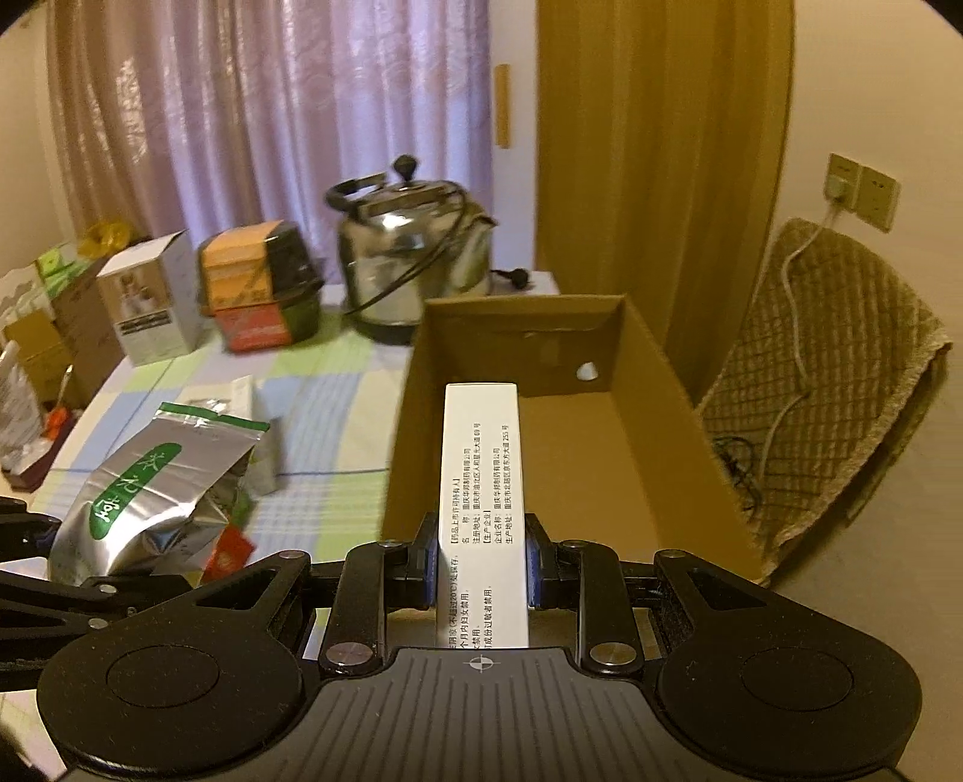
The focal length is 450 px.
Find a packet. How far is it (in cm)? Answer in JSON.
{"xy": [162, 498], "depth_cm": 14.2}
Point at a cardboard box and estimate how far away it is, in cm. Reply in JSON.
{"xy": [148, 283], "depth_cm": 52.7}
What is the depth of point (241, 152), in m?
1.19
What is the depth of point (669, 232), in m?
0.74
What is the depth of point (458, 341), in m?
0.47
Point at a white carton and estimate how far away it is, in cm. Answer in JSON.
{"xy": [483, 584], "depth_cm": 11.0}
